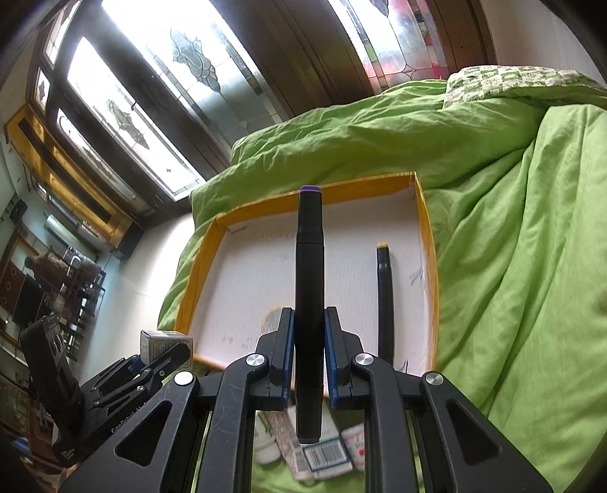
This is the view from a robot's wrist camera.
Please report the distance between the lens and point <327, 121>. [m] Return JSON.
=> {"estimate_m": 0.443}
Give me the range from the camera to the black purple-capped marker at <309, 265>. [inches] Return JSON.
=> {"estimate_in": 4.5}
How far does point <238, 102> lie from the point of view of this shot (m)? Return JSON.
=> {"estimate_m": 0.932}
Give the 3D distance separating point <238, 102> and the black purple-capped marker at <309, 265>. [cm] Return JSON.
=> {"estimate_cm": 116.6}
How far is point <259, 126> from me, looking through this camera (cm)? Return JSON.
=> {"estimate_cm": 104.9}
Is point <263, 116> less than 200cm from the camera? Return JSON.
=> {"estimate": true}
